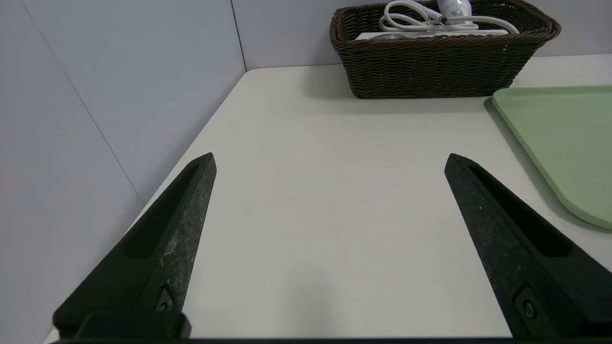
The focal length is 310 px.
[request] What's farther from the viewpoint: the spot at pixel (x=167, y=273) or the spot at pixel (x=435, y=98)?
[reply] The spot at pixel (x=435, y=98).
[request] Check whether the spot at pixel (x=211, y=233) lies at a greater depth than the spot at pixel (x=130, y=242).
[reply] Yes.
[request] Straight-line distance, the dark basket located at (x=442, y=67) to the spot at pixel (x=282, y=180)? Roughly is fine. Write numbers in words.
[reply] Two hundred seventy-seven millimetres.
